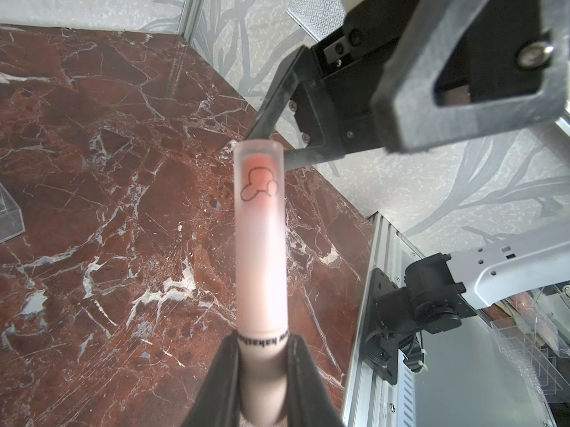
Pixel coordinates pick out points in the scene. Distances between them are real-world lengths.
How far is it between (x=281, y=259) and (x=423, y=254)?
770 millimetres

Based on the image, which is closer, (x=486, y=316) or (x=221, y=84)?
(x=221, y=84)

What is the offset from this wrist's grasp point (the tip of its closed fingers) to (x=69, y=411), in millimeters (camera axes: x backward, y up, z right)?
(-81, -99, -164)

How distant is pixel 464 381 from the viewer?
51.5 centimetres

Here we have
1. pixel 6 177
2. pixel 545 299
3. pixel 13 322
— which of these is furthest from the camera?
pixel 545 299

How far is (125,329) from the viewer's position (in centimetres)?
22.5

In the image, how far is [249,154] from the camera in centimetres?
7.8

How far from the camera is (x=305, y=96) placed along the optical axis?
0.14 metres

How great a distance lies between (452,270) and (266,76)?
0.60 metres

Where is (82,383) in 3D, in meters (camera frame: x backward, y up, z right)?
(-0.188, -0.135, -0.173)

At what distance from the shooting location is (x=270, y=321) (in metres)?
0.08

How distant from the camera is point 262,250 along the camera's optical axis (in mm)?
77

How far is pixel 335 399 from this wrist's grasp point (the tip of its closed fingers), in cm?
30.1

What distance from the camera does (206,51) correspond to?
0.69 meters

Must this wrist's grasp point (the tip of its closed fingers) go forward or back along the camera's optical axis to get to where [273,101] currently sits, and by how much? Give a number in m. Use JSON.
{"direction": "forward", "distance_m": 0.030}

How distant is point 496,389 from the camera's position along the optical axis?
0.57m

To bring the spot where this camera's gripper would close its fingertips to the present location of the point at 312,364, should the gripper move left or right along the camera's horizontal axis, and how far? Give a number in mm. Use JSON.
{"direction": "right", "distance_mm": 17}

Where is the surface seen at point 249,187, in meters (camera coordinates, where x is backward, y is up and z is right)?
(-0.077, 0.008, -0.012)

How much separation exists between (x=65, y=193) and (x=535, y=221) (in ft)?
2.92

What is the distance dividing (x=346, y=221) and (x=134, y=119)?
18.92 inches

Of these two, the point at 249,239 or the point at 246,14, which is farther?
the point at 246,14

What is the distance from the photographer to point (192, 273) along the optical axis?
29.7 cm

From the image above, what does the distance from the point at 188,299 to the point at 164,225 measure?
0.326ft

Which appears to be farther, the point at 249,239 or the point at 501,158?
the point at 501,158

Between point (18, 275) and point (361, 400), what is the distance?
0.43 meters

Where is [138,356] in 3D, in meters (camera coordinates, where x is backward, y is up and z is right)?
(-0.221, -0.130, -0.143)

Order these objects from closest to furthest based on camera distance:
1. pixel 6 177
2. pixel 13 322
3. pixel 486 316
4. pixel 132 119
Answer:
1. pixel 13 322
2. pixel 6 177
3. pixel 132 119
4. pixel 486 316
